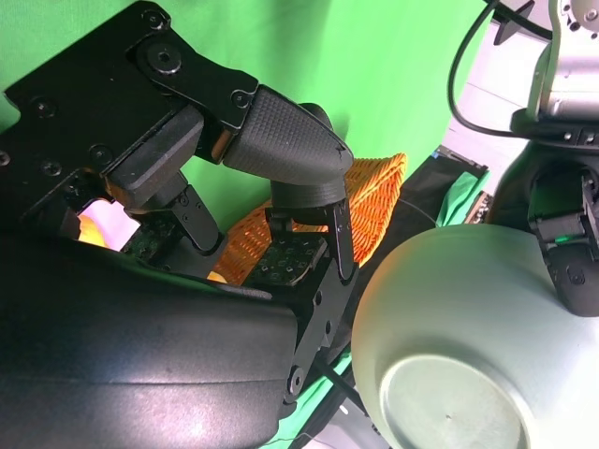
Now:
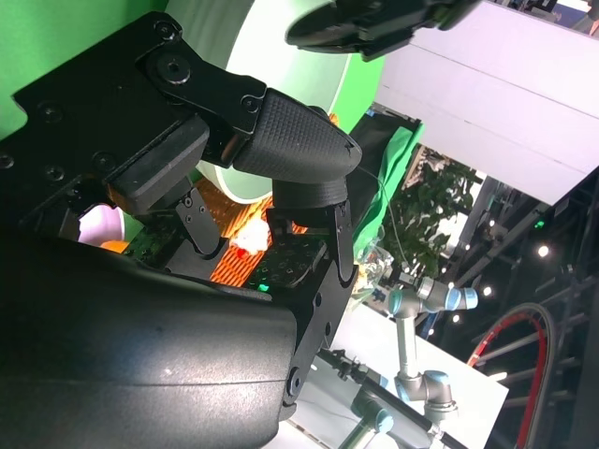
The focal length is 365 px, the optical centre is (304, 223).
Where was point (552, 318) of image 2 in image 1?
out of view
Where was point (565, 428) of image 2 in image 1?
out of view
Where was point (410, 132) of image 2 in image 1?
[475, 178]
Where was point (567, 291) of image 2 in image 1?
out of view
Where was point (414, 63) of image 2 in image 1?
[483, 108]
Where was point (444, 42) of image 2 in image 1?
[518, 90]
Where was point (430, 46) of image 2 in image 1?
[502, 93]
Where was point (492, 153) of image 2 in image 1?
hidden
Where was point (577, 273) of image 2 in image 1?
out of view
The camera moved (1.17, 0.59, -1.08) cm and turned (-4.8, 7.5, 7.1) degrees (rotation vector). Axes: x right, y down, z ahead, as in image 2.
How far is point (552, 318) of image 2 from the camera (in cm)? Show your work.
In image 1: out of view, so can't triangulate
Depth ≈ 410.4 cm
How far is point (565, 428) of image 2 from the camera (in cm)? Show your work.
In image 1: out of view, so can't triangulate
Depth ≈ 332.1 cm
